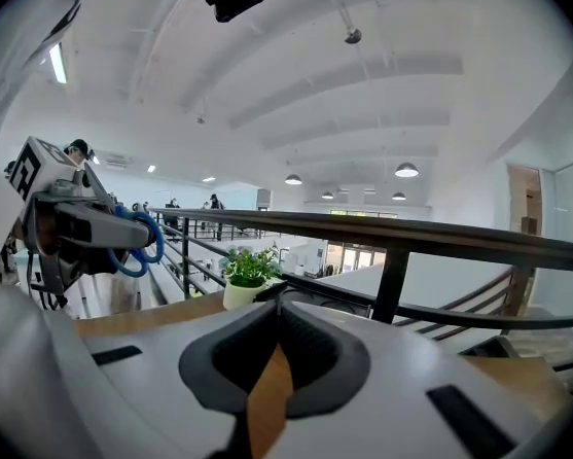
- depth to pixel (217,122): 407.9 cm.
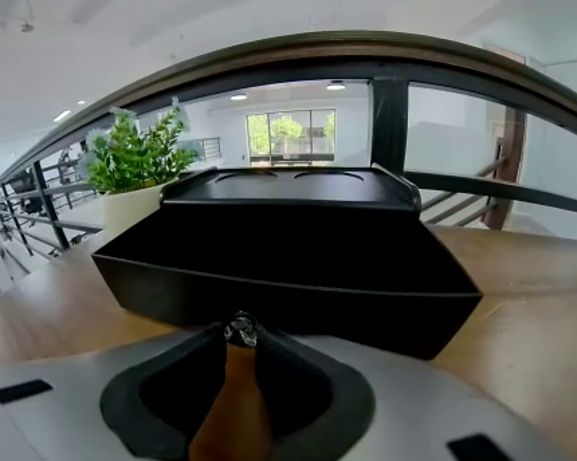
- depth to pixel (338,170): 27.9 cm.
